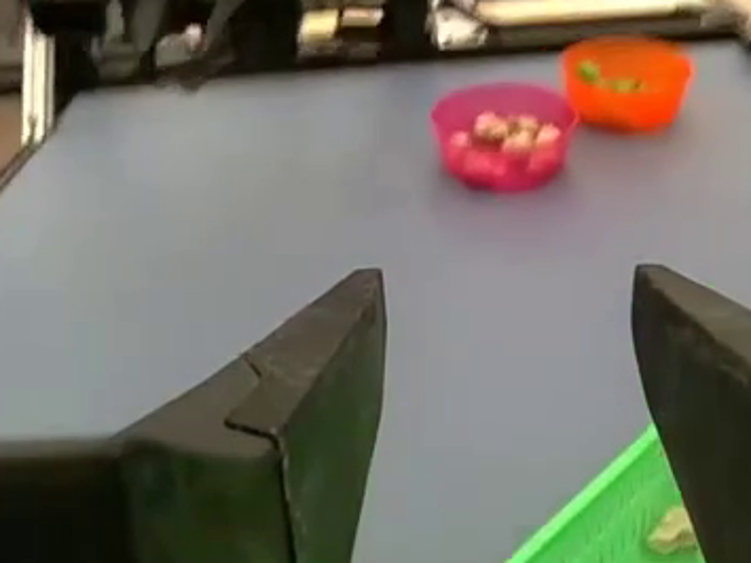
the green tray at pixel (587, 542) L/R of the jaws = right
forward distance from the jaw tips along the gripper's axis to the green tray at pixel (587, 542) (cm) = 10.7
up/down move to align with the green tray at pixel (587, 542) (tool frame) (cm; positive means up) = -16.5
